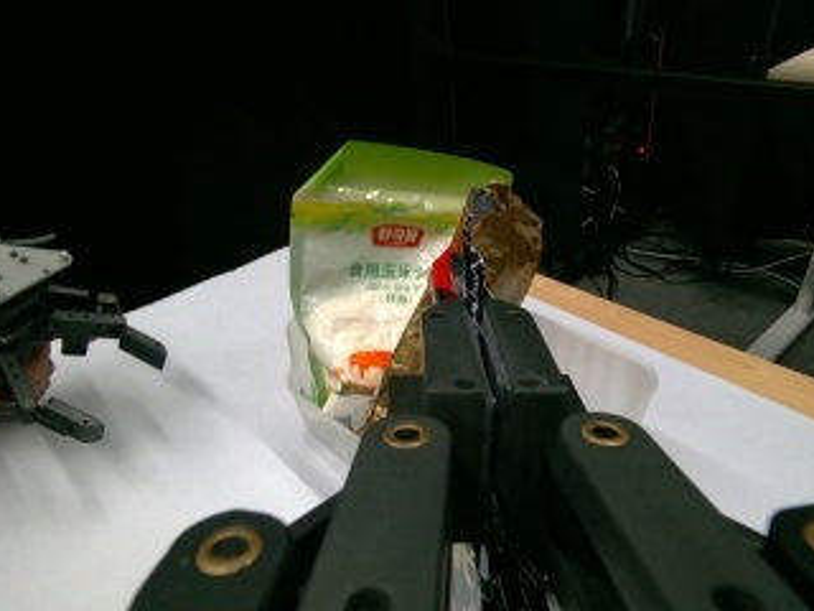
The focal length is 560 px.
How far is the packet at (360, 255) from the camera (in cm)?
40.6
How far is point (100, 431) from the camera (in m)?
0.377
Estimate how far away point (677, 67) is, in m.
1.803
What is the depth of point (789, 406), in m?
0.447
